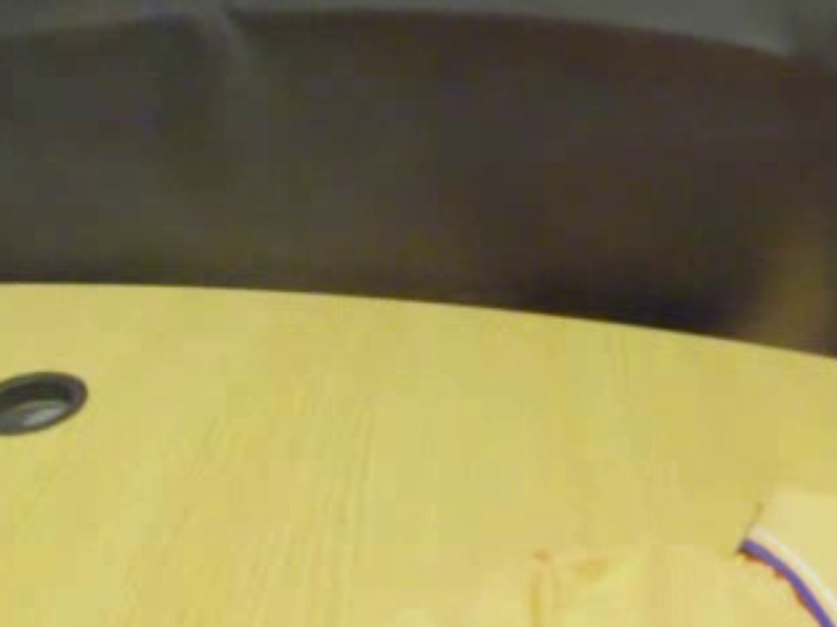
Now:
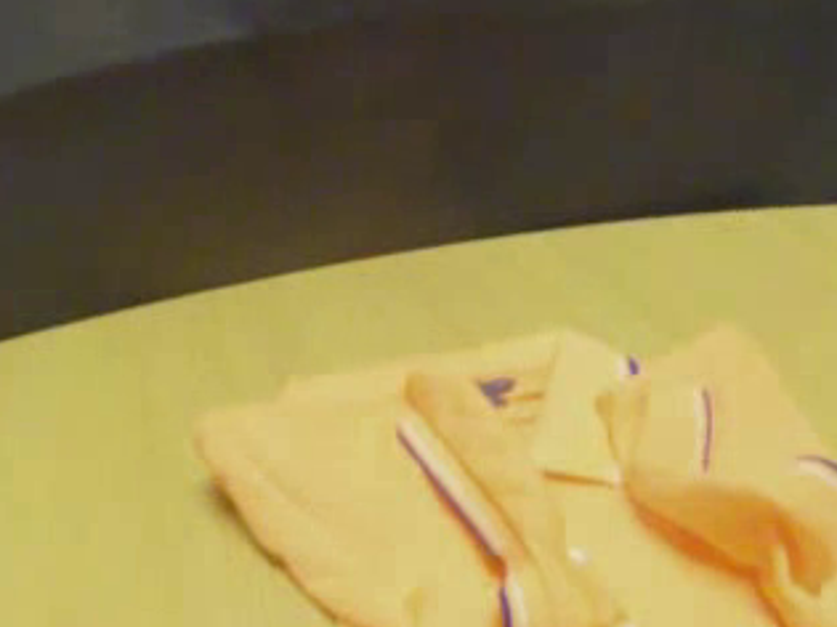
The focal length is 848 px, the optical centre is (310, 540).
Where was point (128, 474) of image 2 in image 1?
[560, 527]
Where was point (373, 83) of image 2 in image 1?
out of view
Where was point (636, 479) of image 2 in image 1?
out of view
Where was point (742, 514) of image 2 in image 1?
out of view
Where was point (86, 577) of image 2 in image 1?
out of view
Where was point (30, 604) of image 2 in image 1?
out of view
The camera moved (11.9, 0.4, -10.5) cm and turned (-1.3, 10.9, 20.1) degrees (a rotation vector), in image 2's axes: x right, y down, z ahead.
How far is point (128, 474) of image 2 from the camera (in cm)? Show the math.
Match in image 1: (560, 527)
Lens distortion: too large to triangulate
Estimated depth ≈ 42.5 cm
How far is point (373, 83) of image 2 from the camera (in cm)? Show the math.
Match in image 1: out of view, so can't triangulate
Estimated depth ≈ 50.6 cm
